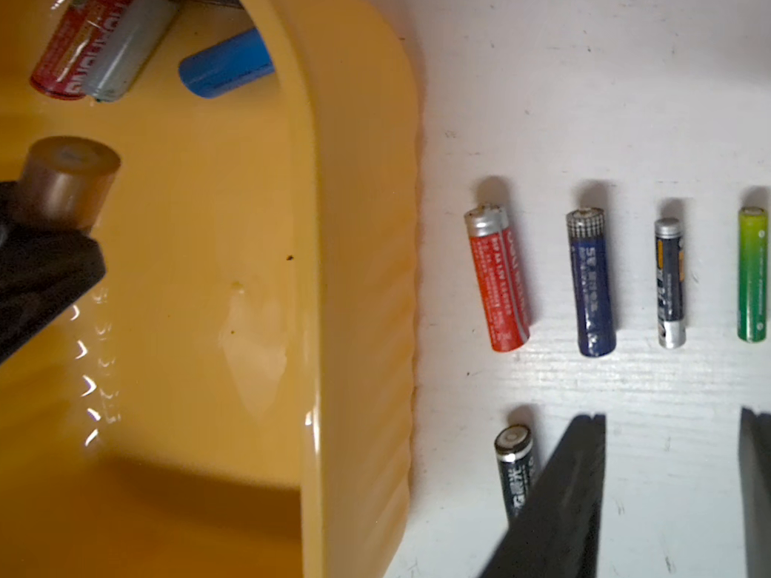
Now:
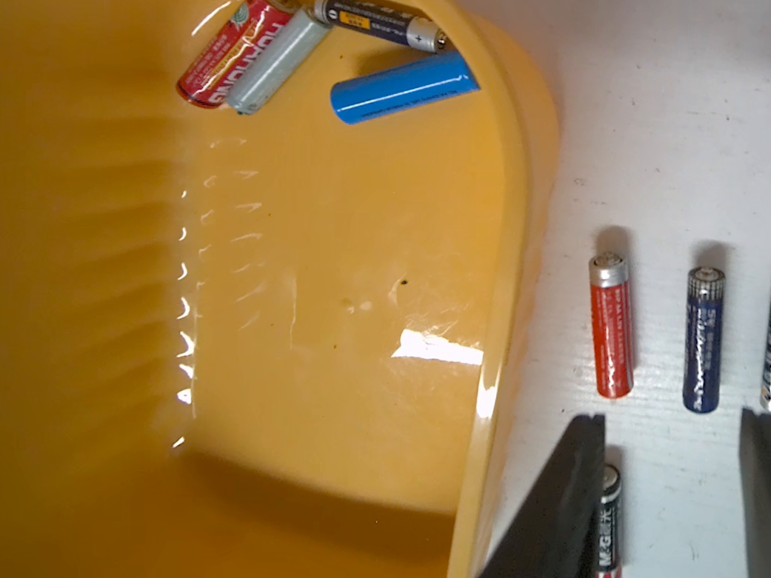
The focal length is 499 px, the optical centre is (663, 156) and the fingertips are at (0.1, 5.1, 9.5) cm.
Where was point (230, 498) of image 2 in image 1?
[153, 498]
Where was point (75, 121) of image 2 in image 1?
out of view
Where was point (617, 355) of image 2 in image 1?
[503, 306]
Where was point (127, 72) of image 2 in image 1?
out of view
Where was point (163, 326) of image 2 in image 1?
[57, 330]
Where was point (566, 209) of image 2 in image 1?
[441, 165]
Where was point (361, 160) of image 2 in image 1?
[224, 136]
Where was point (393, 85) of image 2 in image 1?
[237, 52]
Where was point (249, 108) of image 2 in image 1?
[109, 95]
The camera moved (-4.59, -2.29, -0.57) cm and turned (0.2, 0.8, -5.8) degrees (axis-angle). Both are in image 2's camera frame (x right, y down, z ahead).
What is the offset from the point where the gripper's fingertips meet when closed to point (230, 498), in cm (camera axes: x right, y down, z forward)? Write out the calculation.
Match in image 1: (153, 498)
Lens distortion: small
With the camera's turn undone = (153, 498) rotated by (-0.2, -0.8, 5.8) degrees = (105, 451)
Parallax in x = 105 - 230 = -125 px
Pixels from centre = 105 - 663 = -558 px
Depth = (focal length × move right - pixels from centre × move ahead) / parallax = (499 × (-4.59) - (-558) × (-0.57)) / (-125) = (-2290.41 - 318.06) / (-125) = -2608.47 / (-125) = 20.9 cm
Right of the camera ≈ -18.2 cm
Down from the camera ≈ 13.4 cm
From the fingertips = (right, down, depth) - fingertips = (-18.2, 13.4, 20.9) - (0.1, 5.1, 9.5) = (-18.3, 8.3, 11.4) cm
Would the fingertips close on that exact spot? no
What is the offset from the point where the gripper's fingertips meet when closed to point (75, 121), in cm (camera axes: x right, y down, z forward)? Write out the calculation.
Match in image 1: out of view, so can't triangulate
Estimated depth ≈ 15.9 cm
Right of the camera ≈ -18.9 cm
Down from the camera ≈ -1.1 cm
From the fingertips = (right, down, depth) - fingertips = (-18.9, -1.1, 15.9) - (0.1, 5.1, 9.5) = (-19.0, -6.2, 6.4) cm
Would the fingertips close on that exact spot? no
